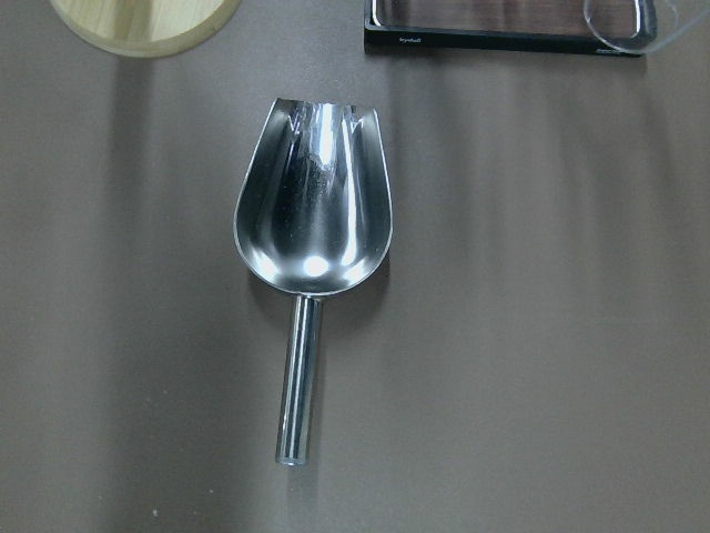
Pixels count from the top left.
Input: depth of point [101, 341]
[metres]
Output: 0.340 metres
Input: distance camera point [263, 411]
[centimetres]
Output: 33.9 centimetres
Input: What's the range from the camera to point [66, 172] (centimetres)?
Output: 35.5 centimetres
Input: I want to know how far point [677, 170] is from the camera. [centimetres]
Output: 37.5 centimetres
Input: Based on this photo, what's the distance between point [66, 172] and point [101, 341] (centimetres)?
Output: 12.0 centimetres
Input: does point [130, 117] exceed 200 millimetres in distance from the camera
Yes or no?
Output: yes
